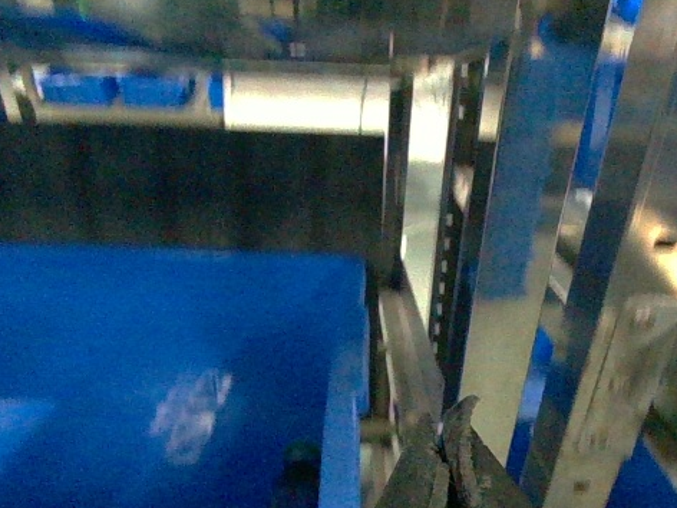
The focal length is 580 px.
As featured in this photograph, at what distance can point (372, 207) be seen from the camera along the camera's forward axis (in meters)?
0.538

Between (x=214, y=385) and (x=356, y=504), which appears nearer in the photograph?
(x=356, y=504)

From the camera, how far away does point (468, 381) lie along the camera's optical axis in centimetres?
34.0

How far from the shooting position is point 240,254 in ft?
1.748

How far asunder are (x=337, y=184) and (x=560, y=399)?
27.2 centimetres

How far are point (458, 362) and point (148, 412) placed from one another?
35.7 cm

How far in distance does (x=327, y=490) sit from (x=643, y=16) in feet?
0.891

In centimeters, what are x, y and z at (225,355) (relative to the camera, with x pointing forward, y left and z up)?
(56.5, 11.0, -10.0)

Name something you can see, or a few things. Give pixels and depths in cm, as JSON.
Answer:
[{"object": "metal shelf post", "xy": [637, 274], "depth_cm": 31.2}]

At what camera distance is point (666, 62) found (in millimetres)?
265

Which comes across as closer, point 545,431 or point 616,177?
point 616,177

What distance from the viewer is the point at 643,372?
1.103ft

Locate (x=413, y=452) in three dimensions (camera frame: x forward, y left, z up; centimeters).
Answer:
(8.5, -1.1, -3.0)

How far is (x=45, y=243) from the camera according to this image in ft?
1.837

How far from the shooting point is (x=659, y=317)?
322 millimetres

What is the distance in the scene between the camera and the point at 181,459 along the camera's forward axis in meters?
0.512

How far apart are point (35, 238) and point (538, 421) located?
1.566 ft

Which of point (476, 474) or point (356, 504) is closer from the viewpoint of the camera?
point (476, 474)
